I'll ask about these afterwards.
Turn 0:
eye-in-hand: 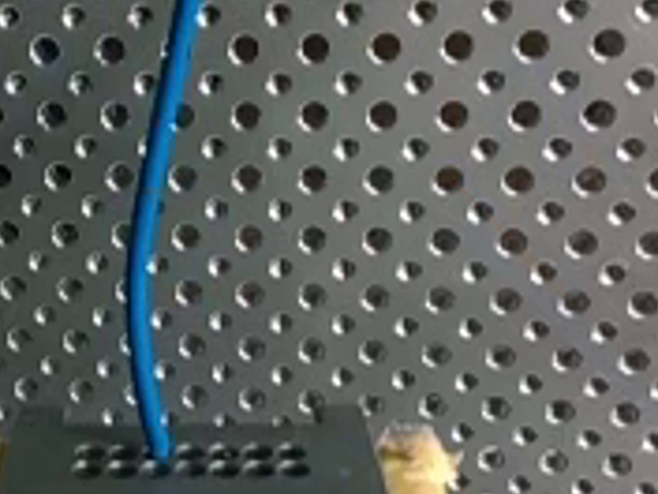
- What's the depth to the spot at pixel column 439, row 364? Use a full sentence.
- In camera coordinates, the spot at pixel column 439, row 364 has a depth of 37.2 cm.
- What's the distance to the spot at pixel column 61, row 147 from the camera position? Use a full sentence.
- The camera depth at the spot at pixel column 61, row 147 is 34.1 cm.
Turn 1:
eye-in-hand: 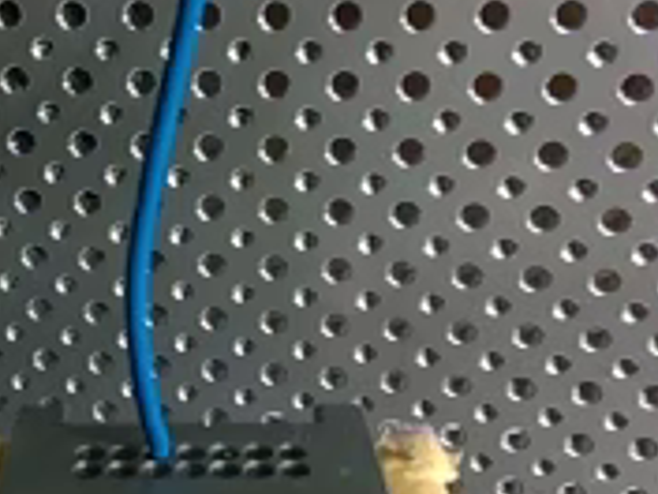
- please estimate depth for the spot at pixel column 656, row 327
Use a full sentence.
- Seen from the camera, the spot at pixel column 656, row 327 lies at a depth of 36.0 cm.
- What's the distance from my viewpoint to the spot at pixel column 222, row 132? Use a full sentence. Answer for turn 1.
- The distance between the camera and the spot at pixel column 222, row 132 comes out to 33.9 cm.
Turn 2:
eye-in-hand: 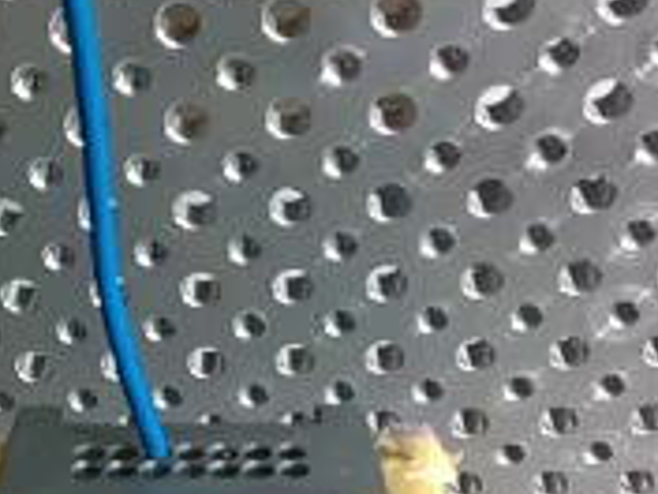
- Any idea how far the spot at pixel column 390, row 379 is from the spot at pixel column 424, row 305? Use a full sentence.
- The direct distance between the spot at pixel column 390, row 379 and the spot at pixel column 424, row 305 works out to 2.2 cm.
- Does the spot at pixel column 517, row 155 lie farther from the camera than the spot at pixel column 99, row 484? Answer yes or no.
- Yes
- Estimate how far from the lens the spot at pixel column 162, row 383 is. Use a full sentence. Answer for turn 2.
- The photo places the spot at pixel column 162, row 383 at a depth of 25.9 cm.
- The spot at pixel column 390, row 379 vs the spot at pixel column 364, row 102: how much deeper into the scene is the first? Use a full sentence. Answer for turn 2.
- Measured from the camera, the spot at pixel column 390, row 379 sits behind the spot at pixel column 364, row 102 by 3.9 cm.
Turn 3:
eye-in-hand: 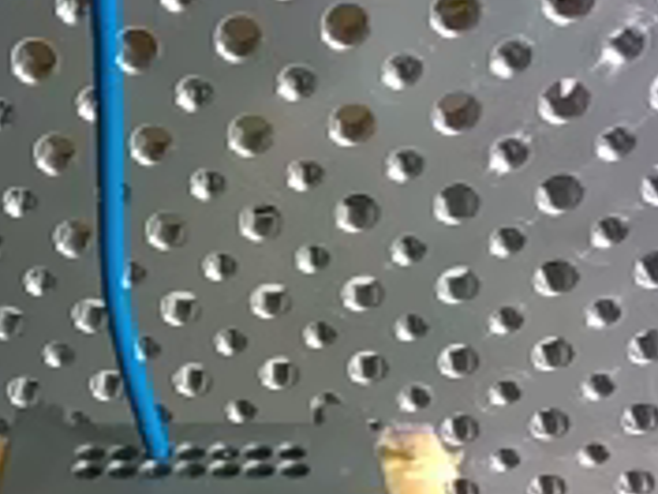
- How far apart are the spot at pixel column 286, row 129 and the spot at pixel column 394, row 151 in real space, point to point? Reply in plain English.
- Straight-line distance, the spot at pixel column 286, row 129 to the spot at pixel column 394, row 151: 2.2 cm.
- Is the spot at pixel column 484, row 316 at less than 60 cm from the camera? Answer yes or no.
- Yes
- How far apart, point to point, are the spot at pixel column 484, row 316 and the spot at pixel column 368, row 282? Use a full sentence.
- A string stretched from the spot at pixel column 484, row 316 to the spot at pixel column 368, row 282 would measure 2.6 cm.
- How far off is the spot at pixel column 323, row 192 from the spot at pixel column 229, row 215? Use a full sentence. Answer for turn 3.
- The direct distance between the spot at pixel column 229, row 215 and the spot at pixel column 323, row 192 works out to 2.0 cm.
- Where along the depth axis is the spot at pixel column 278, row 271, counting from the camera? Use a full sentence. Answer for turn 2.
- The spot at pixel column 278, row 271 appears at a camera distance of 24.4 cm.
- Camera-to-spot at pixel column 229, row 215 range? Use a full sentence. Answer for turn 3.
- The distance from the camera to the spot at pixel column 229, row 215 is 23.5 cm.
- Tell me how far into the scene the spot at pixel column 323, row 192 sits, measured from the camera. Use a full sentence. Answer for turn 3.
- Measured from the camera, the spot at pixel column 323, row 192 is 23.4 cm away.
